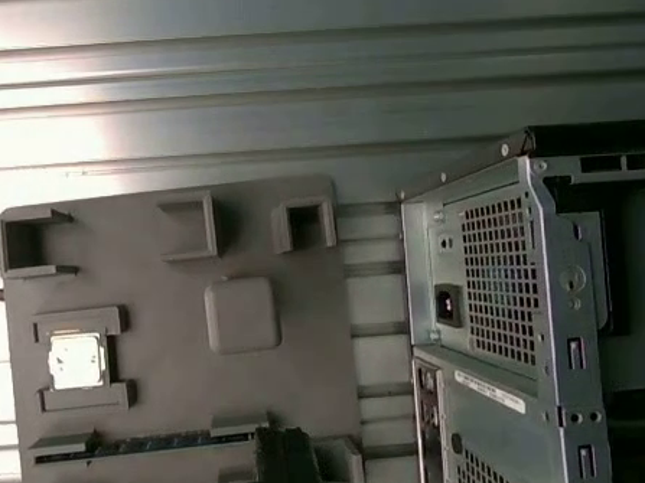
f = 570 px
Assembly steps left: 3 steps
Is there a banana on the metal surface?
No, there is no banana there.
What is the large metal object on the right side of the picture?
It is an open computer case.
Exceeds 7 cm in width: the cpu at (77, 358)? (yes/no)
No
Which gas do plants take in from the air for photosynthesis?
Plants take in carbon dioxide.
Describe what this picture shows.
A grey holder plate carrying computer parts lies on a ribbed metal surface beside an open metal computer case.
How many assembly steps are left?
There are 3 steps left.
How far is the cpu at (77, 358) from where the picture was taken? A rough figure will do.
That's 35 cm.
